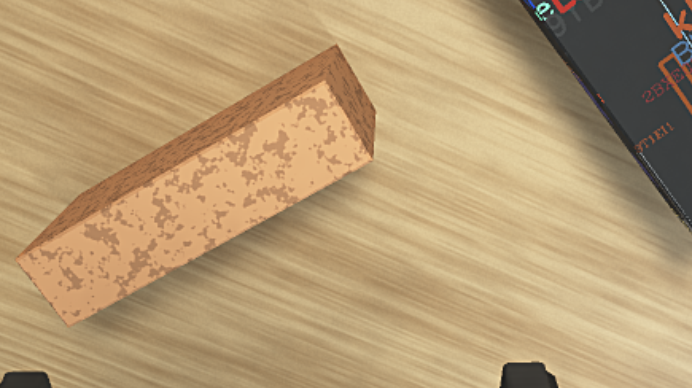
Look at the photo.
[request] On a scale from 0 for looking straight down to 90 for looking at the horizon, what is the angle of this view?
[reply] 19°
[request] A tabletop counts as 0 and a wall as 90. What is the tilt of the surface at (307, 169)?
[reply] 0°
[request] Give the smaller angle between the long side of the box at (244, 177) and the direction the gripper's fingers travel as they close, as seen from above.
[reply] 30°
